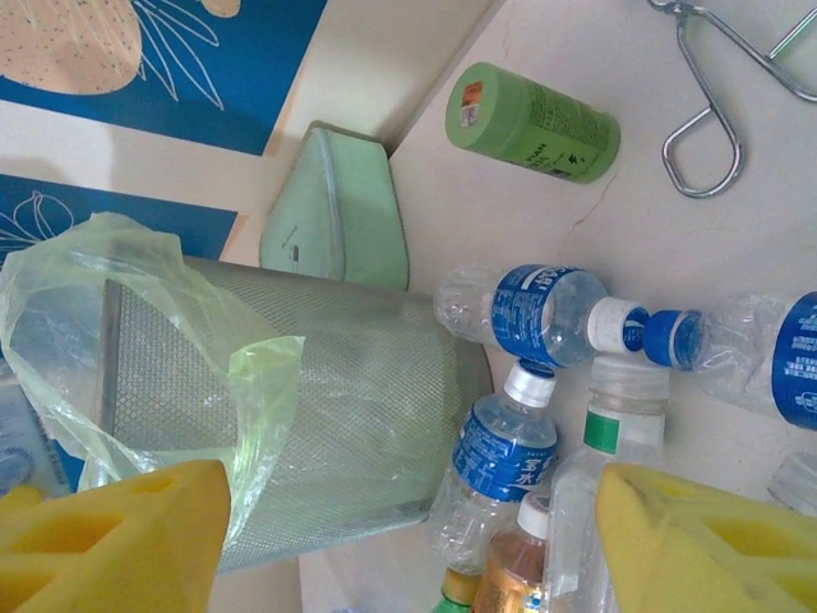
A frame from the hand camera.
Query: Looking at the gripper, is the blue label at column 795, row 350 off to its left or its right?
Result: Right
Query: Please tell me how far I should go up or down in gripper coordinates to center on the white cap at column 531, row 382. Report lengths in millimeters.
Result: Down 116 mm
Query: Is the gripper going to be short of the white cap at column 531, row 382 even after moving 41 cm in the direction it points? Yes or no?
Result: No
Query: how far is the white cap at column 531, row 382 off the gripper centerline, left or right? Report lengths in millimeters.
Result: Right 77 mm
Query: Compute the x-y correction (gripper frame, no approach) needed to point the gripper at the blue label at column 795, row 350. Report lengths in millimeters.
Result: Right 146 mm and down 27 mm
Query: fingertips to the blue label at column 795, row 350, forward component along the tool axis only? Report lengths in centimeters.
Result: 9.3 cm
